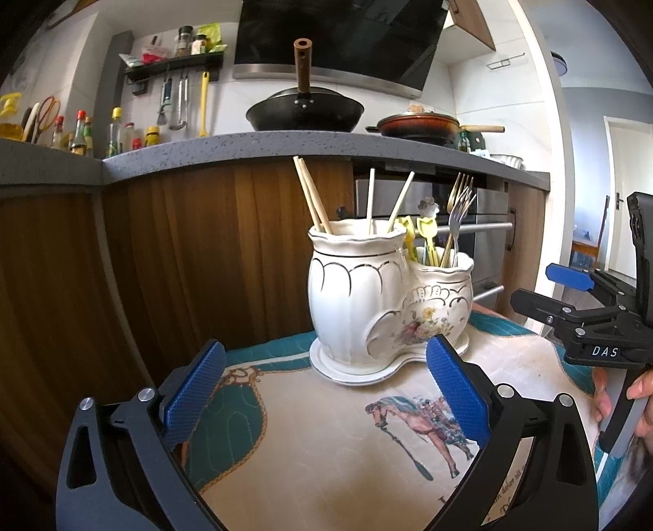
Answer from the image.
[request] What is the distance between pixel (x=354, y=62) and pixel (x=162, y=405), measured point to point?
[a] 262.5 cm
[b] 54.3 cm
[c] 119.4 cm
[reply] [c] 119.4 cm
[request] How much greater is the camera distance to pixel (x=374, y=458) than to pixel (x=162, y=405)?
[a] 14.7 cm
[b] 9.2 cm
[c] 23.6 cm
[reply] [b] 9.2 cm
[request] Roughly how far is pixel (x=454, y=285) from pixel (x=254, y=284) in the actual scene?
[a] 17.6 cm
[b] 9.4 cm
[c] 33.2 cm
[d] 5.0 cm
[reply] [c] 33.2 cm
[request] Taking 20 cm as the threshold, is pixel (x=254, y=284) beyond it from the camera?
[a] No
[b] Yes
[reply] [b] Yes
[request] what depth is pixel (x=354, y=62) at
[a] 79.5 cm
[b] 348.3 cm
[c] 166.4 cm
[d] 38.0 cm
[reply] [a] 79.5 cm
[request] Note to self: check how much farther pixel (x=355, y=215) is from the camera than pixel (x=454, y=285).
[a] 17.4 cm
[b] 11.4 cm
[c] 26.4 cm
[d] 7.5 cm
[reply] [c] 26.4 cm
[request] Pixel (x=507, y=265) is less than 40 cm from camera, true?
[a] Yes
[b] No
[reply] [b] No
